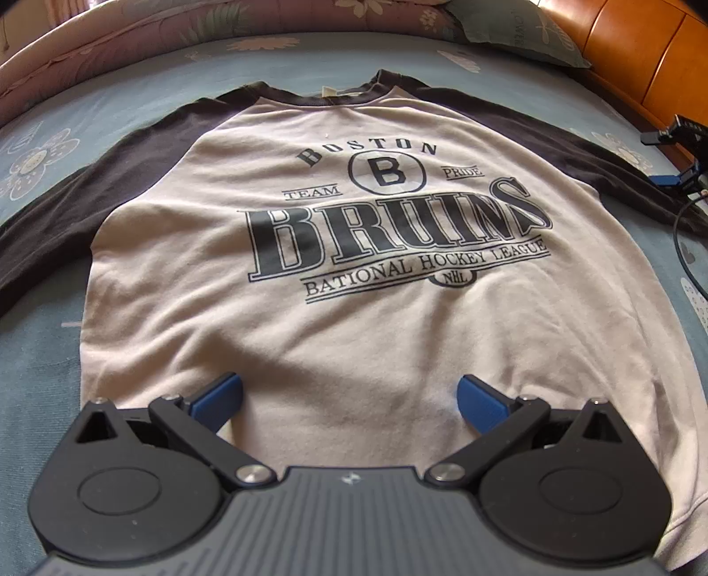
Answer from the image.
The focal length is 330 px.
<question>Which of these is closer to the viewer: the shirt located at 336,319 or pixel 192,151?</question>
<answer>the shirt located at 336,319</answer>
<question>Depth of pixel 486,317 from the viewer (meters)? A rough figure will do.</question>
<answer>0.18 m</answer>
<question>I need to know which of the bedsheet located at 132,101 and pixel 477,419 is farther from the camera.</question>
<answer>the bedsheet located at 132,101</answer>
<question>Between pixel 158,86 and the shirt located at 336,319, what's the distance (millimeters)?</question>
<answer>499 mm</answer>
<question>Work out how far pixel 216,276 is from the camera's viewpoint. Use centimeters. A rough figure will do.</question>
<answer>18 cm</answer>
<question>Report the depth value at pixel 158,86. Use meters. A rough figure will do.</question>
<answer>0.37 m</answer>
